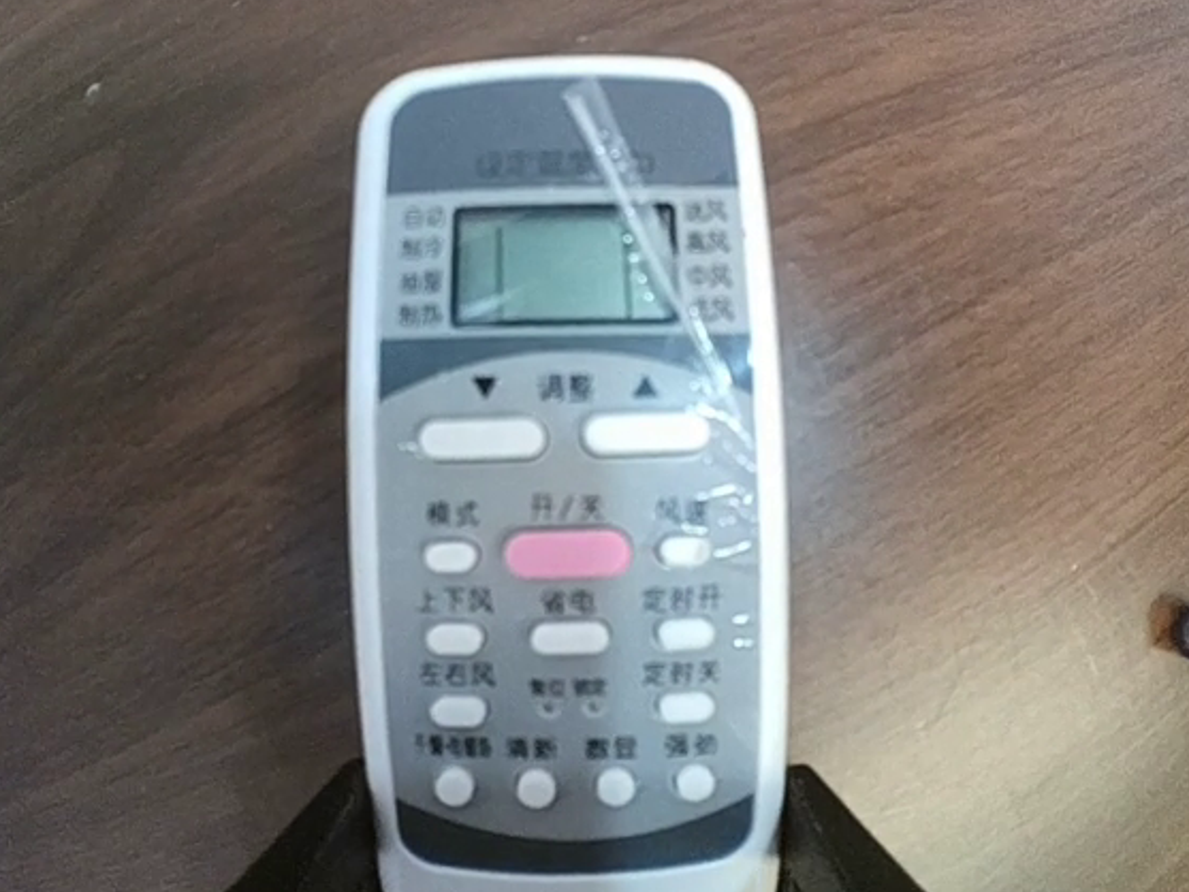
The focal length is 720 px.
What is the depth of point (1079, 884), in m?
0.092
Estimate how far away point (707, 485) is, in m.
0.073
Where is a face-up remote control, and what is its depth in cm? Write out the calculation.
Pixel: (564, 474)
Opposite edges: (349, 488), (786, 488)
Span in pixels = 786 - 349 = 437 px
Actual span ≈ 4.7 cm
Distance = focal length · actual span / span in pixels = 720 · 4.7 / 437 = 7.7 cm
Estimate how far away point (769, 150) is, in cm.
10.3
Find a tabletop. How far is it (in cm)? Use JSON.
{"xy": [84, 327], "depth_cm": 10.4}
